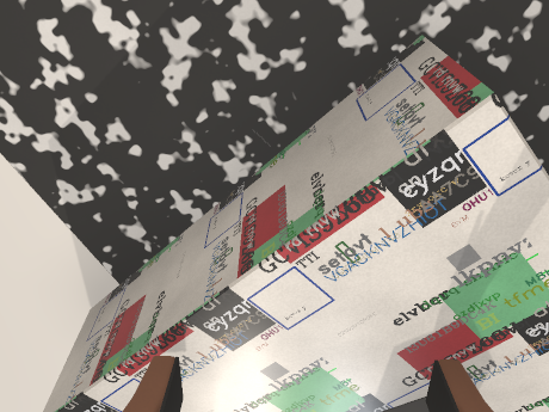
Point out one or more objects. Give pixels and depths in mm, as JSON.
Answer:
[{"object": "box", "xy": [380, 277], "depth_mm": 137}]

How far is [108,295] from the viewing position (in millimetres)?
224

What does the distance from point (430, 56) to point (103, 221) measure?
151mm

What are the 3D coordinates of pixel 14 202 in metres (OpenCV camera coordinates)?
(-0.112, -0.002, 0.196)

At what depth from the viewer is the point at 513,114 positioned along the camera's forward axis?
17.4 centimetres

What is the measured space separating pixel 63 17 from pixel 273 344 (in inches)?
5.26

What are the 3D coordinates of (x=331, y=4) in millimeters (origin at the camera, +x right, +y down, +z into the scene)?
(19, -69, 153)

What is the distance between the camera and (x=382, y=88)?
0.496 ft

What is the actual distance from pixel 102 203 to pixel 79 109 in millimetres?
43

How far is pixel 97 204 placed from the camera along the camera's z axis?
19.7 cm

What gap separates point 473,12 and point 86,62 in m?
0.139

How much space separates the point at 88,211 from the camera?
199 mm

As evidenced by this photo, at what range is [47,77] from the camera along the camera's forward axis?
0.166 m

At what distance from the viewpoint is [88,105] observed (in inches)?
6.78

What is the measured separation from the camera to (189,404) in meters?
0.171
